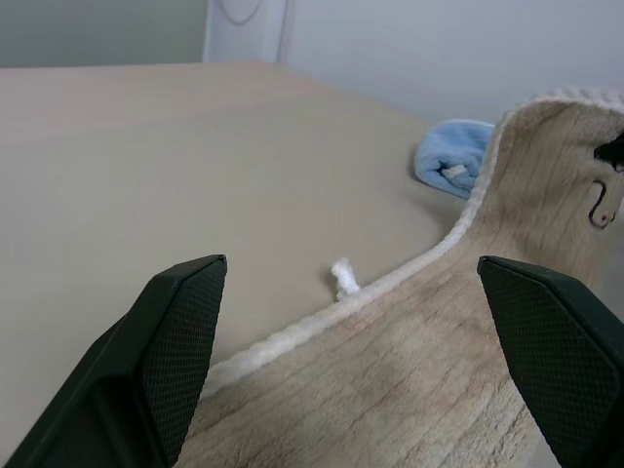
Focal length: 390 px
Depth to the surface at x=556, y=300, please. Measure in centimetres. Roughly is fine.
Around 7 cm.
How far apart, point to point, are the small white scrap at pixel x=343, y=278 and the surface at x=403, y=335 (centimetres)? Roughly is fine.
I'd say 5 cm.
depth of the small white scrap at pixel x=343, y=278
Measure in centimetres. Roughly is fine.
The depth is 22 cm.
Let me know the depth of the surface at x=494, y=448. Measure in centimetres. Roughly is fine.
Somewhere near 15 cm.
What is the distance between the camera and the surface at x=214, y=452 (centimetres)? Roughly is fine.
It's 13 cm away.
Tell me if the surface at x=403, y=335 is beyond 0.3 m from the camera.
No.
